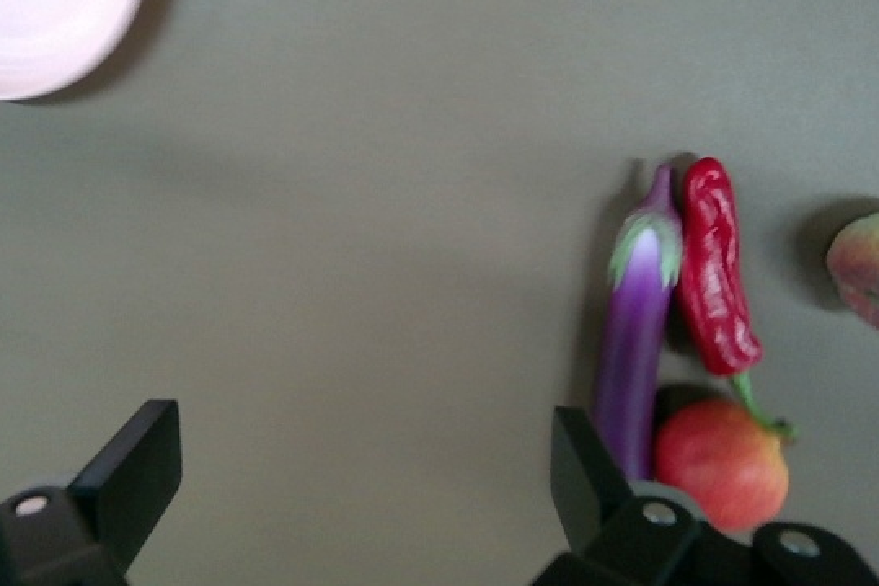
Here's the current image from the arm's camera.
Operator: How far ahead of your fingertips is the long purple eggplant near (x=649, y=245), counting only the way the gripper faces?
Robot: Estimated 0.205 metres.
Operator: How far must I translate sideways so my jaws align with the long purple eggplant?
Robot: From here, 0.151 metres to the right.
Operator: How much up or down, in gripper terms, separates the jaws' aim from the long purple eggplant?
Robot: Offset is 0.020 metres up.
